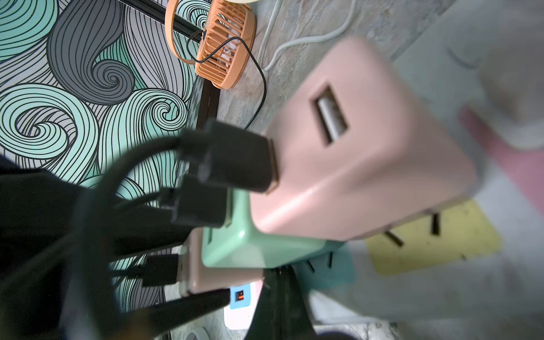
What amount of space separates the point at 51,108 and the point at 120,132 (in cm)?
13.5

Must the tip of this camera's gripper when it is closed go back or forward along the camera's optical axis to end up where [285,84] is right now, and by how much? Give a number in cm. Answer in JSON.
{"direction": "forward", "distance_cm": 11.6}

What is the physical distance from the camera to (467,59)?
0.069 meters

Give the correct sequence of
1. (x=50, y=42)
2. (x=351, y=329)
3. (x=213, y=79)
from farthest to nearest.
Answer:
(x=50, y=42) > (x=213, y=79) > (x=351, y=329)

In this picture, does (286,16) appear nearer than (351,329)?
No

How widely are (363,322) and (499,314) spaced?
5.3 centimetres

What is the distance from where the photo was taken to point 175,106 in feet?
2.012

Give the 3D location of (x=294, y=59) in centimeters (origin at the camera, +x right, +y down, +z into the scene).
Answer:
(2.0, -10.9, 20.6)

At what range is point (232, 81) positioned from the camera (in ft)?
1.159

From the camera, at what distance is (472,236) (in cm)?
6.5

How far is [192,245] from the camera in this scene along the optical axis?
0.102 metres

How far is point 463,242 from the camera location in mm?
67

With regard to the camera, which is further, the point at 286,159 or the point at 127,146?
the point at 127,146

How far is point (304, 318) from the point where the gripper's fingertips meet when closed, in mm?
32

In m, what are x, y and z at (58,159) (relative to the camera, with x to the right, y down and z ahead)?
(-0.531, -0.018, 0.464)

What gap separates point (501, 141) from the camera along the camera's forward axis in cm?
5.9

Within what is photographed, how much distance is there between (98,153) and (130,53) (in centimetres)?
27.8

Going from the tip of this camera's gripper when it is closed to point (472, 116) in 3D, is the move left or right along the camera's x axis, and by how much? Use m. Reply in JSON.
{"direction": "right", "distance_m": 0.066}

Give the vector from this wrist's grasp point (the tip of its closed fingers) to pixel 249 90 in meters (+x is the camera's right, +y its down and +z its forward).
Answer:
(-0.042, -0.165, 0.205)

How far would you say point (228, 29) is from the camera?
0.999 ft

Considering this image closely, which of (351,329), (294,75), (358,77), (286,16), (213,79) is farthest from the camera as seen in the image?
(213,79)

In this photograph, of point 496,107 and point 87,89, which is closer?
point 496,107

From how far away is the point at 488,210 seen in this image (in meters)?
0.062

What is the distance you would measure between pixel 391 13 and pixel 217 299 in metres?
0.190

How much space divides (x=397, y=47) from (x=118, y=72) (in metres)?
0.686

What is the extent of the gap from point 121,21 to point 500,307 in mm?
814

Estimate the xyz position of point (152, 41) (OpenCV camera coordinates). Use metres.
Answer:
(-0.376, -0.357, 0.576)
